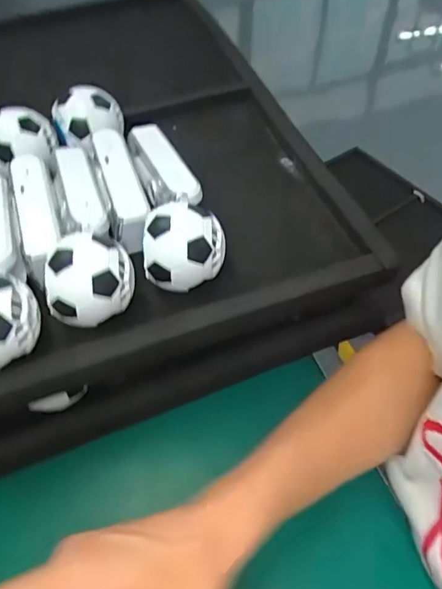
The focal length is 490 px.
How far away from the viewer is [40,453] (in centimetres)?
38.5

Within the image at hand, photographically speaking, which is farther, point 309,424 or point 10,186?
point 10,186

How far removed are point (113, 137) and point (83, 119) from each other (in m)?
0.03

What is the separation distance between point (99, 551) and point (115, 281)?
0.16 meters

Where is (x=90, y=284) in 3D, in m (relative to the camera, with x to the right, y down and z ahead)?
(-0.084, -0.006, 0.316)

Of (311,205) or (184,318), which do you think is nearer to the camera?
(184,318)

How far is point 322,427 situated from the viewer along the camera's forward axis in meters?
0.32

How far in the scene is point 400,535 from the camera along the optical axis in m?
0.37

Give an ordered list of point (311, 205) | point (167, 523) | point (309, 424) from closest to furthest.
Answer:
1. point (167, 523)
2. point (309, 424)
3. point (311, 205)

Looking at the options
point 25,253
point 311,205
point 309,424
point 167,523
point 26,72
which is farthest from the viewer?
point 26,72

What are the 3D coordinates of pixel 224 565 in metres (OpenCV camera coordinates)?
(0.002, 0.138, 0.252)

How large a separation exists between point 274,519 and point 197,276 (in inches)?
6.36

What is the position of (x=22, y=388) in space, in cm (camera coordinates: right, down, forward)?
(-13.0, 6.2, 32.5)

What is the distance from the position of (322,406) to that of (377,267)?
0.379 feet

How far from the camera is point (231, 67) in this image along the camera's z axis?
540mm

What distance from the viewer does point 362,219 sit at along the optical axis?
0.39m

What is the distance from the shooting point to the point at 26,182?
388mm

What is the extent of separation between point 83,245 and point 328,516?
10.66 inches

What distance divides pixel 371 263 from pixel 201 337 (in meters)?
0.14

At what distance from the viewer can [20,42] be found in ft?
1.98

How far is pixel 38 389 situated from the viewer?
1.083 feet

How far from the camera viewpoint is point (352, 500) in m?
0.38

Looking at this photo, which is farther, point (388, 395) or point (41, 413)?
point (41, 413)
